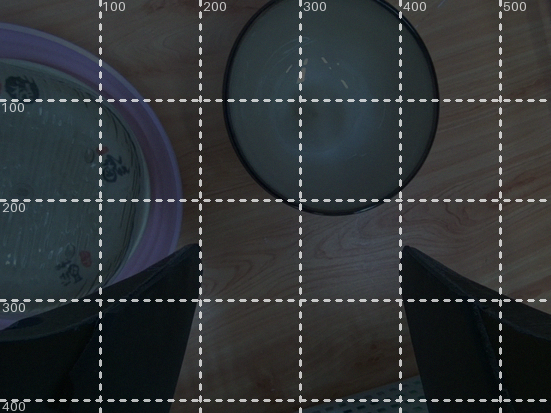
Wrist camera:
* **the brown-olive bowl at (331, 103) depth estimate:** 0.265 m
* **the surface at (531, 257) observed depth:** 0.315 m
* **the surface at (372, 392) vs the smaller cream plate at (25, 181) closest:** The smaller cream plate at (25, 181)
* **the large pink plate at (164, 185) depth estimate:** 0.243 m
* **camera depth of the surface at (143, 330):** 0.097 m
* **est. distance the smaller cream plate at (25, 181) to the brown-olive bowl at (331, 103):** 0.206 m
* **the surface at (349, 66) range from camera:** 0.250 m
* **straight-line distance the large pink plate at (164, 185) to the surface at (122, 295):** 0.156 m
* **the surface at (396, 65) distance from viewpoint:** 0.228 m
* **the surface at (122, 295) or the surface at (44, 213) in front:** The surface at (122, 295)
